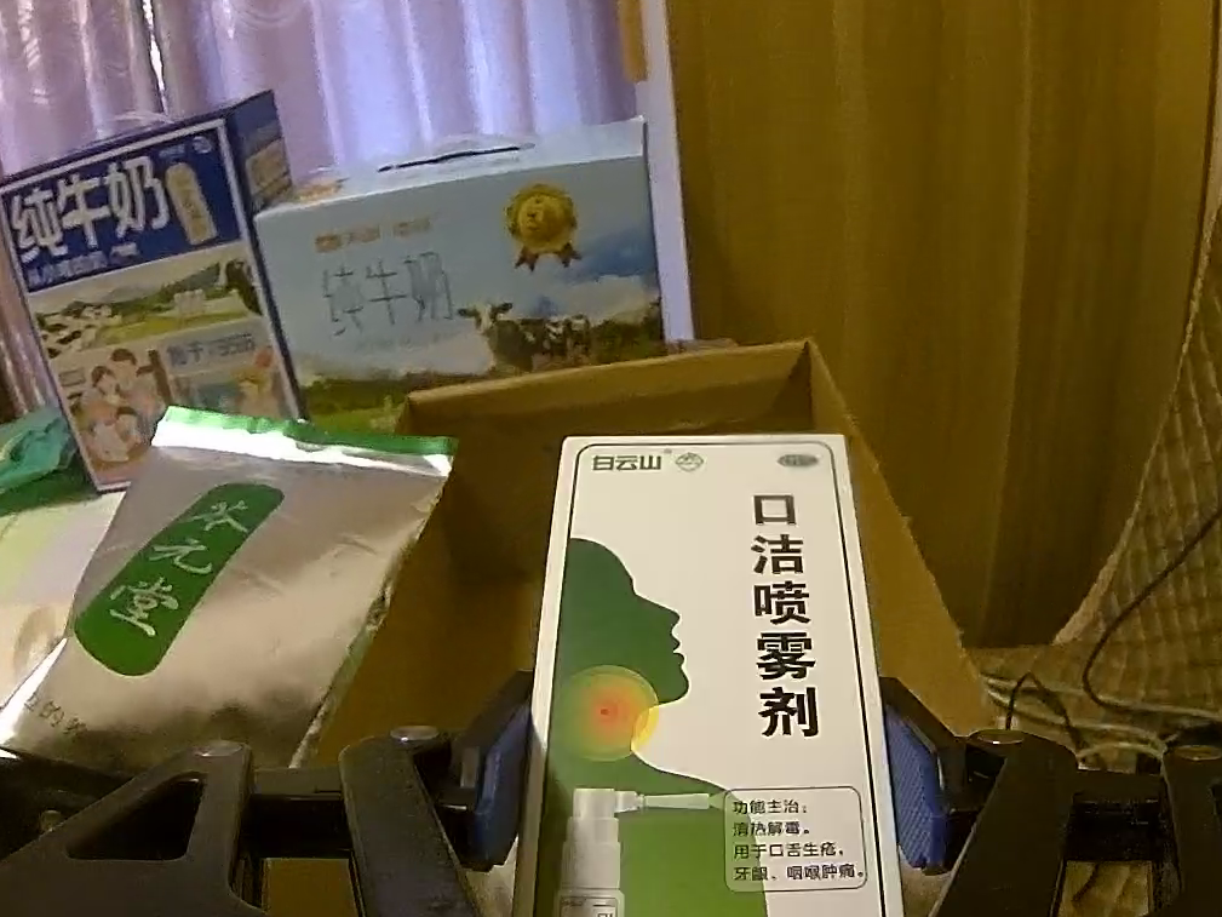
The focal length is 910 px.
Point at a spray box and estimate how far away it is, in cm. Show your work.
Location: (710, 763)
Edge pixels: (534, 685), (880, 704)
Size in pixels = √((880 − 534)² + (704 − 685)²) = 347 px
Actual size ≈ 5.0 cm
Distance = focal length × actual size / size in pixels = 910 × 5.0 / 347 = 13.1 cm
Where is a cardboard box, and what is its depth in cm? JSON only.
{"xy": [481, 261], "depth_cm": 57.9}
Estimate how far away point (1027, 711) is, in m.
0.792
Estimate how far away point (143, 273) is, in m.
0.556
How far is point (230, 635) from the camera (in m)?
0.144
